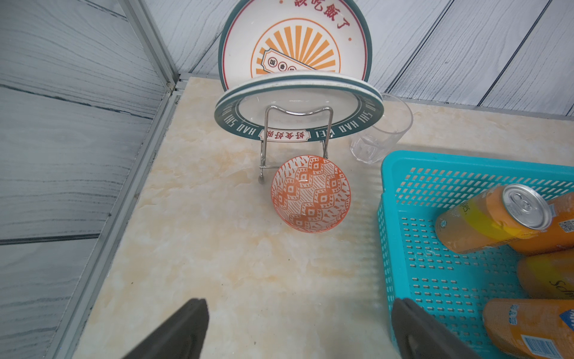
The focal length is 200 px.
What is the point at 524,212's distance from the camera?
9.07 inches

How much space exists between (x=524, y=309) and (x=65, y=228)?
0.607 meters

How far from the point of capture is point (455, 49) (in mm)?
394

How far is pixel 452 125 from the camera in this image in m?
0.438

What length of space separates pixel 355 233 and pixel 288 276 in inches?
4.85

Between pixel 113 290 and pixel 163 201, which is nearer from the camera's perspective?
pixel 113 290

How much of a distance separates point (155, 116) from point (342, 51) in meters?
0.398

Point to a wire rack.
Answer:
[267,133]

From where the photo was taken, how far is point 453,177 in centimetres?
28.4

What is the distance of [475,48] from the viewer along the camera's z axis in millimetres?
389

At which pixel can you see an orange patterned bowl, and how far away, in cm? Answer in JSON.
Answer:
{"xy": [311, 194], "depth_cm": 33.4}

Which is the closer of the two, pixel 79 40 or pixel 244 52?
pixel 244 52

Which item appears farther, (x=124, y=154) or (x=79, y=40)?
(x=124, y=154)

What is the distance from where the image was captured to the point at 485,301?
294mm

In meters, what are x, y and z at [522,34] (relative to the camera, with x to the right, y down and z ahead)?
(0.415, -0.267, 0.366)

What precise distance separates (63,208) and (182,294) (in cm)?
20.3

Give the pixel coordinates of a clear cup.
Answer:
(382,133)

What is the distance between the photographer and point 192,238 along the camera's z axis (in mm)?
302

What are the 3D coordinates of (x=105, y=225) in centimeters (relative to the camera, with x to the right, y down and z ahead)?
(-32.1, 5.6, 33.9)

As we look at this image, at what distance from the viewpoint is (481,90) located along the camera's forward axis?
45.7 cm
